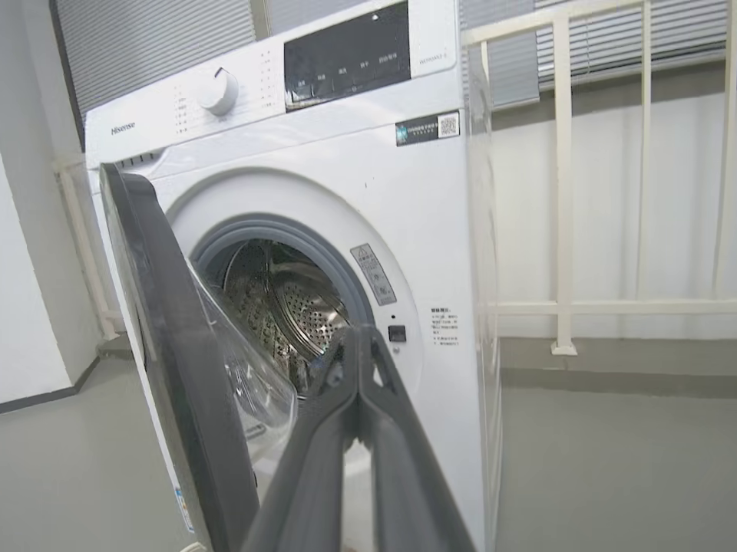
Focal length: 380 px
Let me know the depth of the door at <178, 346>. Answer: Roughly 20.2 centimeters
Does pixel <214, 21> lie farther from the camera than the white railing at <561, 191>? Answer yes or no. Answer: Yes
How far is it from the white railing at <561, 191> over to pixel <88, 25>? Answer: Roughly 180.9 centimeters
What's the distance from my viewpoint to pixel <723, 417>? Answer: Roughly 90.5 centimeters
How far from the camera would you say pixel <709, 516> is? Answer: Roughly 64.0 centimeters
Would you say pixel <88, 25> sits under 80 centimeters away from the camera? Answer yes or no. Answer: No
